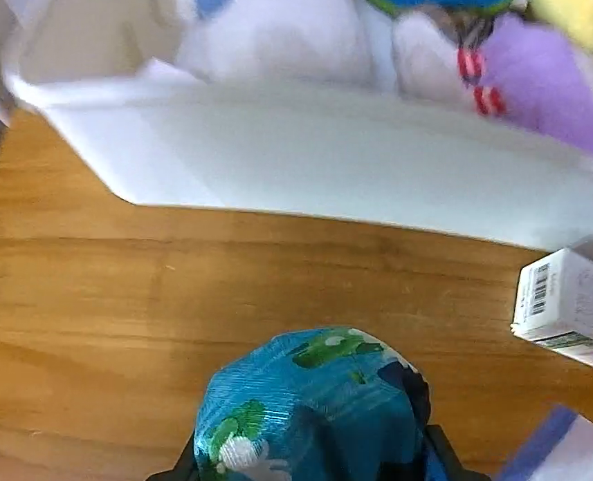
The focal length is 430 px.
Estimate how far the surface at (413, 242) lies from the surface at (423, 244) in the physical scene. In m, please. 0.005
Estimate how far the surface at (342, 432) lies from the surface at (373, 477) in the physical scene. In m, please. 0.014
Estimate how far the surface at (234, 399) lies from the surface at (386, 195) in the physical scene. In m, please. 0.109
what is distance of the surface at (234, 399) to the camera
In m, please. 0.091
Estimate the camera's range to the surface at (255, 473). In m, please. 0.078
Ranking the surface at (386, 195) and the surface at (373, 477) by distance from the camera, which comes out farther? surface at (386, 195)
